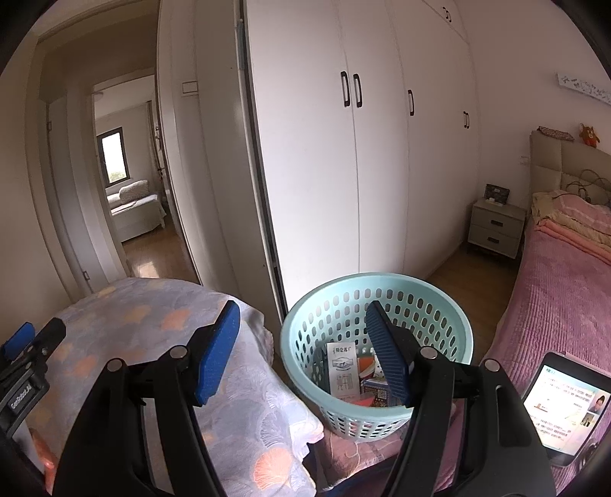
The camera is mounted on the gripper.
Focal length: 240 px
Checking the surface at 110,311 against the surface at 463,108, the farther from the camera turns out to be the surface at 463,108.
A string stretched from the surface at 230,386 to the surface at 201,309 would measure fifteen centimetres.
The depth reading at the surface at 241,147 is fifty-nine centimetres.
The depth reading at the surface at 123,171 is three hundred sixty-four centimetres.
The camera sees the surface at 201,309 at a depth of thirty-four centimetres.
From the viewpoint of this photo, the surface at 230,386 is twenty-two centimetres away.
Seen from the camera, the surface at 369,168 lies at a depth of eighty centimetres.
